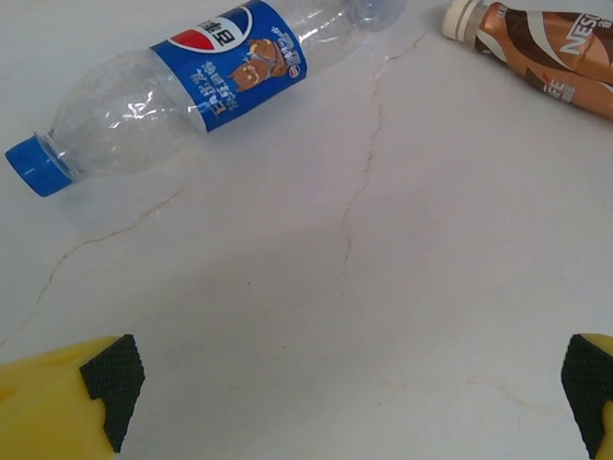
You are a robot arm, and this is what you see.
Quick check: is the end effector to the right of the bottle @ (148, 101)?
Yep
Which vertical direction in the frame moves the gripper toward the bottle?
Up
